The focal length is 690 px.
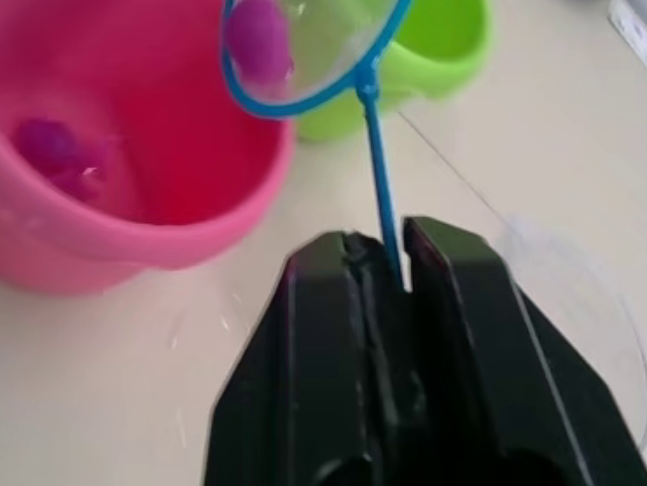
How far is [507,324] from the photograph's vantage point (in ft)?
0.215

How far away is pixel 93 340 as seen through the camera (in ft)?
0.888

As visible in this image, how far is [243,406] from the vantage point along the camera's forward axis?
6.4cm

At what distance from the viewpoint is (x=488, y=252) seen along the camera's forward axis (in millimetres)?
75

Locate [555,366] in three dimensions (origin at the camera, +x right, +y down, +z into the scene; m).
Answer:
(0.022, 0.011, 0.064)

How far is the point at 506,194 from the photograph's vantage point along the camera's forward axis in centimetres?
45.9

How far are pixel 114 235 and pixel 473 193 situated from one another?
0.957ft

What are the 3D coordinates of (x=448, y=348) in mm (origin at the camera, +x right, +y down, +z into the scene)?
(12, 10, 66)

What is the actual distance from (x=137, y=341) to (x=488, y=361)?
23.7 centimetres

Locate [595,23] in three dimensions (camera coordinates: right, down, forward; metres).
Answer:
(0.271, -0.219, 0.671)

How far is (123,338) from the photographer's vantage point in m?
0.277

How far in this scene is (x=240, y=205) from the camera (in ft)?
0.726

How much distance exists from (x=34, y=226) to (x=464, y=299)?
0.159m

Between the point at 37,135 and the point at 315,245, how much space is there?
214mm

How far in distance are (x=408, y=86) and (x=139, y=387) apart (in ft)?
0.564

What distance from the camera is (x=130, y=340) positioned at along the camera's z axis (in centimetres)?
27.8

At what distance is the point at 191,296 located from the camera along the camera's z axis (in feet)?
0.978
